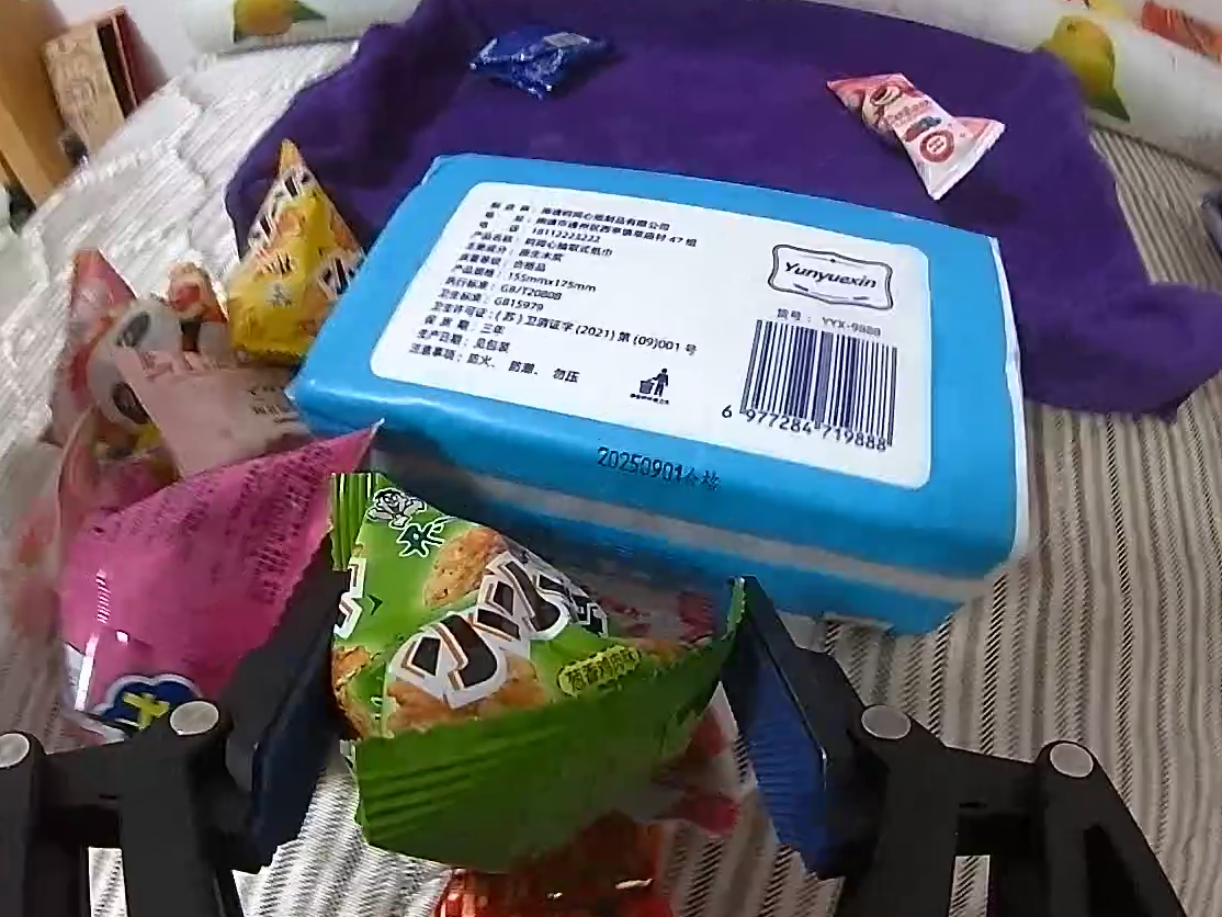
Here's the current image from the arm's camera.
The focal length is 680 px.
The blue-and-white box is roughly 0.096 m across.
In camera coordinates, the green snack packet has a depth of 0.087 m.
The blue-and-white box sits 0.126 m from the camera.
